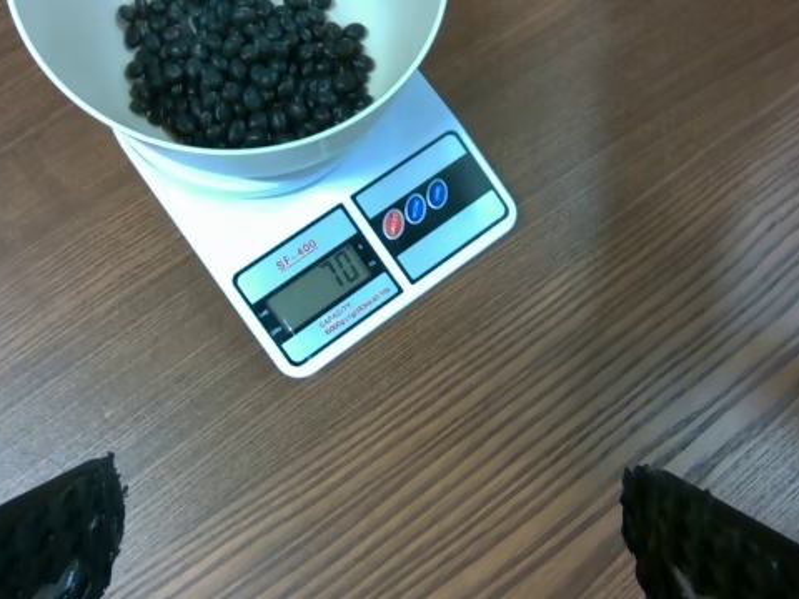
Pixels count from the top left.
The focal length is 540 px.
How far should the end effector advance along its axis to be level with the scale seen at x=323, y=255 in millimetres? No need to be exact. Answer in JSON.
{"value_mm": 184}
Across and up/down, how far is the bowl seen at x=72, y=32 from where the TCP is pointing in millimetres? No need to be exact. Answer in JSON. Count right and up as positive.
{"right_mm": -129, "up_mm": 75}
How far is the bowl beyond where the jaws currently end, along the gripper axis in millimetres? No need to be exact. Answer in JSON.
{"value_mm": 175}
In this picture, the scale is left of the gripper or right? Answer in JSON.
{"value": "left"}
